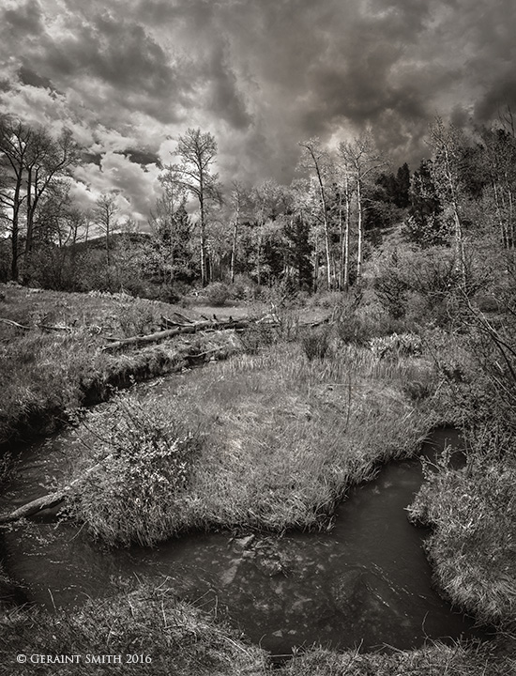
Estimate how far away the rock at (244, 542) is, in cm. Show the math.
Opposite edges: (234, 542), (255, 537)
True span ≈ 23.7 cm
Apparent span = sqrt((255 - 234)^2 + (542 - 537)^2) = 22 px
Focal length ≈ 330 px
Depth = focal length * true span / apparent span = 330 * 23.7 / 22 = 355.5 cm
